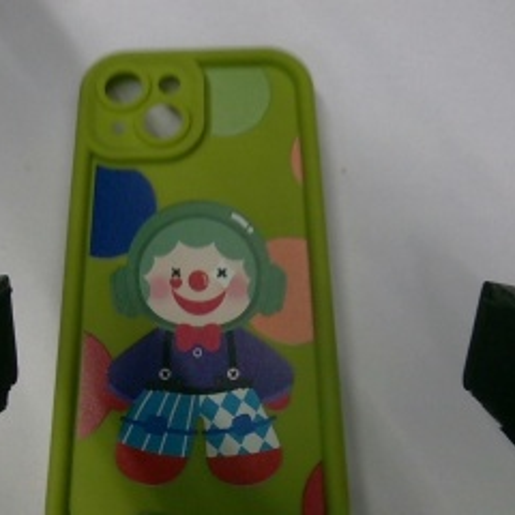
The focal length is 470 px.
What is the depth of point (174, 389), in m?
0.124
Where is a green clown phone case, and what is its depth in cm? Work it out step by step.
Pixel: (198, 404)
Edge pixels: (67, 282), (329, 282)
Size in pixels = 329 - 67 = 262 px
Physical size ≈ 7.4 cm
Distance from the camera = focal length · physical size / size in pixels = 470 · 7.4 / 262 = 13.3 cm
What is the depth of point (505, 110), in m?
0.156
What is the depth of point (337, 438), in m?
0.118
